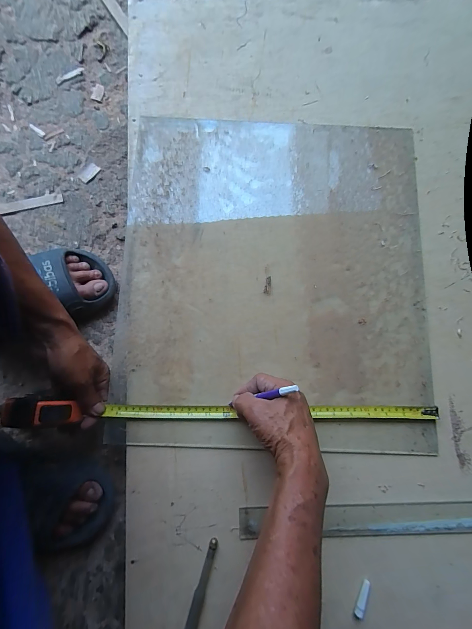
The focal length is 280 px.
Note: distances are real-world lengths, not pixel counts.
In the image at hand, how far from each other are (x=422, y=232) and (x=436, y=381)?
237 millimetres

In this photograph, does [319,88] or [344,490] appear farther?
[319,88]

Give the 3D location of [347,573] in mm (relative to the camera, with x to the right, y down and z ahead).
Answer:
(145, 338, 367)

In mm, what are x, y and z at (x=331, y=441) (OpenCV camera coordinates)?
(137, 181, 401)

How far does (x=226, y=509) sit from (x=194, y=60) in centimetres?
74.4

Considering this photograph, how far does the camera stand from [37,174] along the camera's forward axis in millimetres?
533

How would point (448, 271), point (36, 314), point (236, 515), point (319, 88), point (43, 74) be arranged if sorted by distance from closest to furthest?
point (36, 314) → point (236, 515) → point (448, 271) → point (319, 88) → point (43, 74)

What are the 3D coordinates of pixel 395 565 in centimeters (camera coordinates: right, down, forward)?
(21.0, 33.1, 37.0)

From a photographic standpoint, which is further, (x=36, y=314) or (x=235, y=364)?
(x=235, y=364)

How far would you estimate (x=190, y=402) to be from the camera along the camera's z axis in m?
0.41

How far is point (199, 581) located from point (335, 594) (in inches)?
7.01

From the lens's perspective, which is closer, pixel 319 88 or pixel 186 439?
pixel 186 439

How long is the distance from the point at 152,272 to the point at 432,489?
20.04 inches

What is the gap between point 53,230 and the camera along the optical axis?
51.1 centimetres

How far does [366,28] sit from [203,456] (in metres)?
0.79

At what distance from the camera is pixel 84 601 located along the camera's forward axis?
1.320ft

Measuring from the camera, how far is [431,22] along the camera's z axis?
520 millimetres

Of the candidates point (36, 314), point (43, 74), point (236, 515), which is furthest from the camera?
point (43, 74)

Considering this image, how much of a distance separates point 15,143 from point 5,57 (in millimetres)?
200

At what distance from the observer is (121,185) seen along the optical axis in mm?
530

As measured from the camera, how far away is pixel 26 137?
1.801 ft

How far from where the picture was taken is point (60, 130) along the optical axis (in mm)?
550

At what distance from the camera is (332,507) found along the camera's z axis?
0.39 metres
